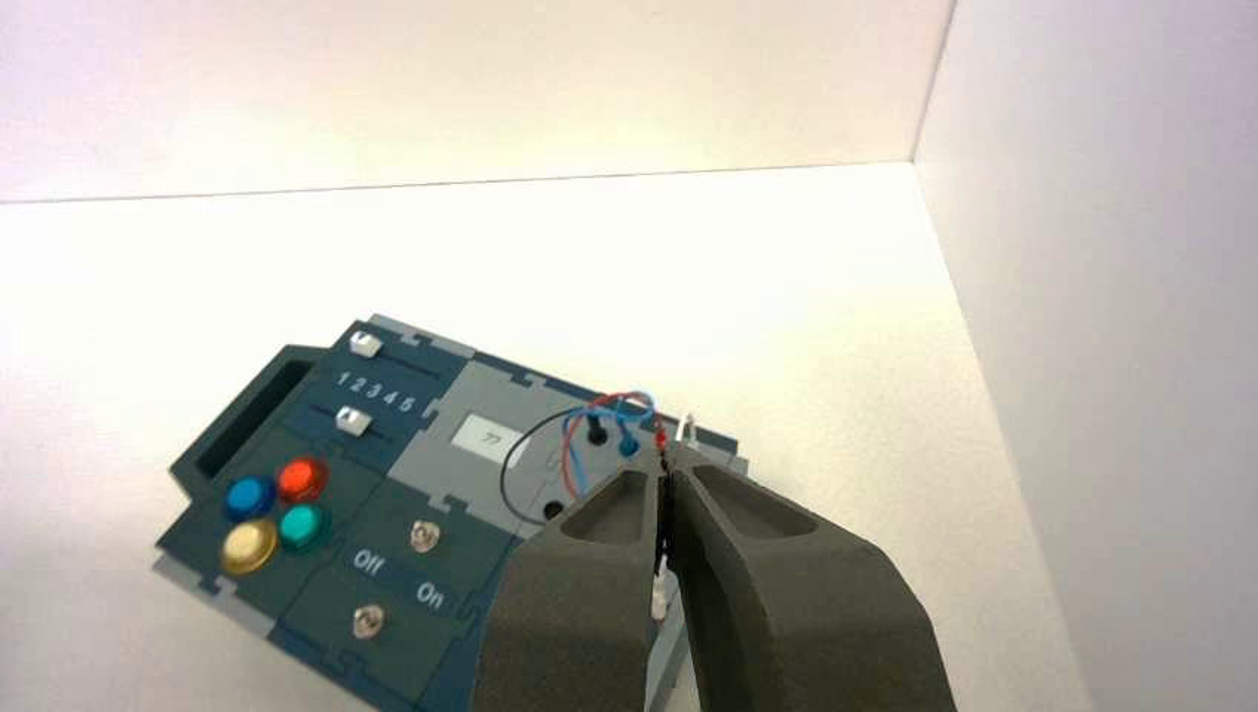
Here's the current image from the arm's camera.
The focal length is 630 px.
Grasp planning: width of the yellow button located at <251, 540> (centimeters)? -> Side to side, the width of the yellow button located at <251, 540> is about 3.0 centimeters.
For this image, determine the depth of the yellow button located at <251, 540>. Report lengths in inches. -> The yellow button located at <251, 540> sits 14.8 inches from the camera.
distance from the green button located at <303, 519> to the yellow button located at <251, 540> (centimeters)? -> distance from the green button located at <303, 519> to the yellow button located at <251, 540> is roughly 3.2 centimeters
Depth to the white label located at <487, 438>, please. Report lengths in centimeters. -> The camera sees the white label located at <487, 438> at a depth of 40.9 centimeters.
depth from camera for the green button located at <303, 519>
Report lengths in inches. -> Along the camera's viewing axis, the green button located at <303, 519> is 15.0 inches out.
